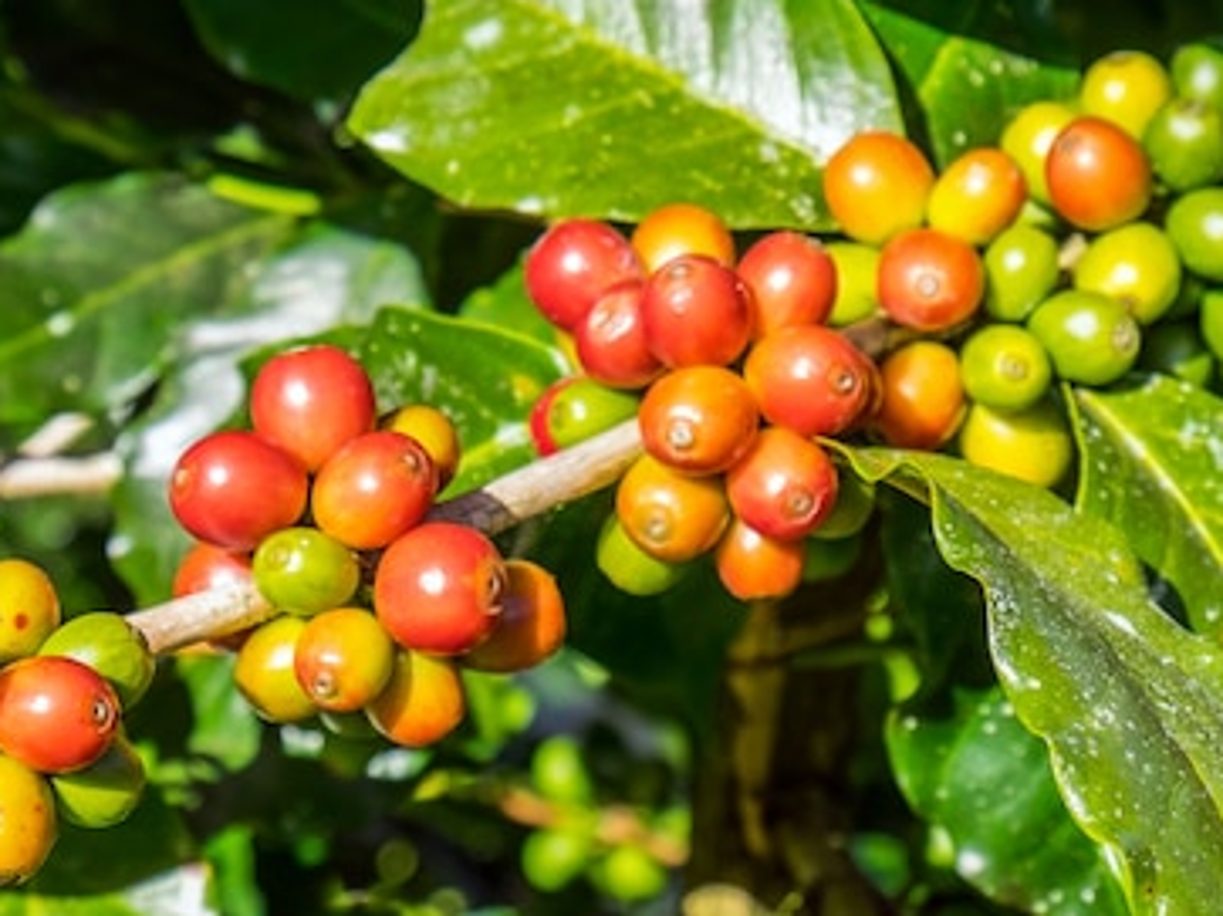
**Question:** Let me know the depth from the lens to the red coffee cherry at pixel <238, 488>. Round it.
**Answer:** Looks like 36 centimetres.

